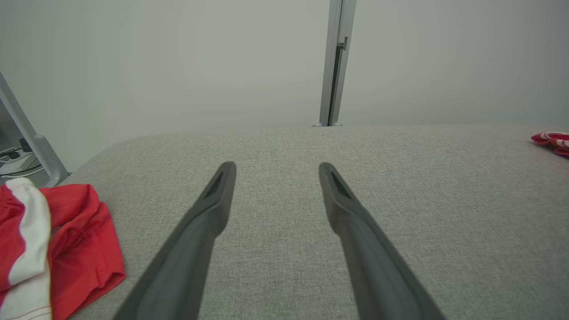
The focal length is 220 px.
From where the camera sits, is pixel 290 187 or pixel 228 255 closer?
pixel 228 255

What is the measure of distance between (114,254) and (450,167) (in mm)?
418

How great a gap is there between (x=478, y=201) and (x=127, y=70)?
33.72 inches

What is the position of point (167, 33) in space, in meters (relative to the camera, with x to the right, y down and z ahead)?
(-0.317, -0.332, 0.585)

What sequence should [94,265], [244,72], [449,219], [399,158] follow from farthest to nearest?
[244,72]
[399,158]
[449,219]
[94,265]

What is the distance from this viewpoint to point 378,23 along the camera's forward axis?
1.912 feet

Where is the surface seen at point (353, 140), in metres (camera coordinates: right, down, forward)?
(0.124, -0.024, 0.380)

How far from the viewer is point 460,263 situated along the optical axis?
7.40 inches

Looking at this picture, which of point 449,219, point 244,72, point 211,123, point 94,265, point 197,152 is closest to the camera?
point 94,265

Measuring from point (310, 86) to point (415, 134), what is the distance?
0.362 meters

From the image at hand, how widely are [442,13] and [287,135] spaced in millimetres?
571

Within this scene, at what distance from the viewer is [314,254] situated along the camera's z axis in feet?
0.659

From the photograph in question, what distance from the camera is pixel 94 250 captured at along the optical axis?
206 mm

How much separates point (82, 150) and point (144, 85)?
0.400m

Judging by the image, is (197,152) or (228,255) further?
(197,152)

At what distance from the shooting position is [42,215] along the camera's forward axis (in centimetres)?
18.5

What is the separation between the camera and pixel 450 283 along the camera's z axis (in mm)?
175

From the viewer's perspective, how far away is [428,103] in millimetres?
706

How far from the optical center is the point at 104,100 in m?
0.686

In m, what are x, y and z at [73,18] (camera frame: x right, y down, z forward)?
(-0.572, -0.371, 0.554)

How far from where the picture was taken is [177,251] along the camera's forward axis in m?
0.062

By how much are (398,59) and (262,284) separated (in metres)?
0.696

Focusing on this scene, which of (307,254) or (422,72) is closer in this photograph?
(307,254)
